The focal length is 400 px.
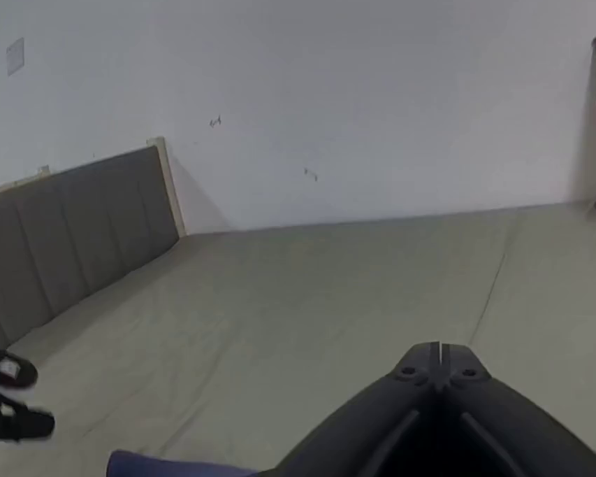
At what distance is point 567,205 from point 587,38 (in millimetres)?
510

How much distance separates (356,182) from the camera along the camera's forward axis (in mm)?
1250

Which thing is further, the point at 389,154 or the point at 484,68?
the point at 389,154

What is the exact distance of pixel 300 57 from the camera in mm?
1178

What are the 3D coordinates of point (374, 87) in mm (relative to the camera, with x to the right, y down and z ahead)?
(216, -451, 1121)

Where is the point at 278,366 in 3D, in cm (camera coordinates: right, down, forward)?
(-3.9, 20.2, 62.7)

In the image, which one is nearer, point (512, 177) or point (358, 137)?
point (512, 177)

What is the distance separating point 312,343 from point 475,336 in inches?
10.46

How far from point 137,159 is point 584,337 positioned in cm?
140.4

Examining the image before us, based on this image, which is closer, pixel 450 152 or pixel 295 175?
pixel 450 152

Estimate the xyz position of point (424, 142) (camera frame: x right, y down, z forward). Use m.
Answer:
(0.371, -0.287, 1.118)

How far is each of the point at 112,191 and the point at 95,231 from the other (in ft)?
0.492

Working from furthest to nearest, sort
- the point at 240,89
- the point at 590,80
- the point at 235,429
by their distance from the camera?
1. the point at 240,89
2. the point at 590,80
3. the point at 235,429

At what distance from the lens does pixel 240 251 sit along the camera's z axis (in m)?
1.240

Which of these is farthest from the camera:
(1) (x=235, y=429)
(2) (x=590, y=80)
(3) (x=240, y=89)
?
(3) (x=240, y=89)

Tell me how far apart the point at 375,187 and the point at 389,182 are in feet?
0.159

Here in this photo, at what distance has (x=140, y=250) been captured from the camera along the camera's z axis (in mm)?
1354

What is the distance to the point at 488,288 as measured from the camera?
67.7cm

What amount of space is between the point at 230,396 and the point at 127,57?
4.608 feet

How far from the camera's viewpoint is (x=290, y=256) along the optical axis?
109.4 centimetres

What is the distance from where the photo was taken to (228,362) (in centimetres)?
67.0

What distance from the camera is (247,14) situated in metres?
1.199

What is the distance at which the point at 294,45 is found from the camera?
46.21 inches
